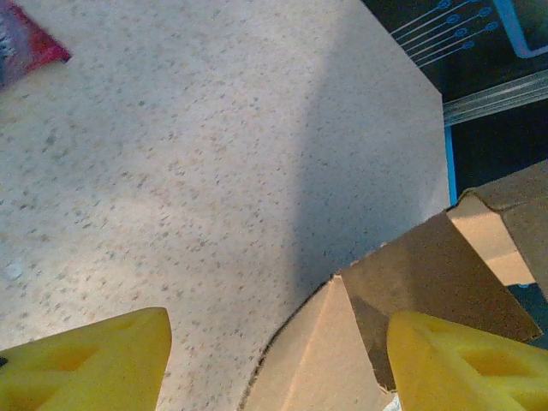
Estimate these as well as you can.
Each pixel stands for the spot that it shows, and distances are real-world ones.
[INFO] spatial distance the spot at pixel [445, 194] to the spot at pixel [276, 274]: 47.5 centimetres.
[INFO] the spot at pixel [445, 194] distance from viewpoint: 62.8 centimetres.
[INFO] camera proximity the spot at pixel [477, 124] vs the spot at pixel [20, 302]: The spot at pixel [20, 302].
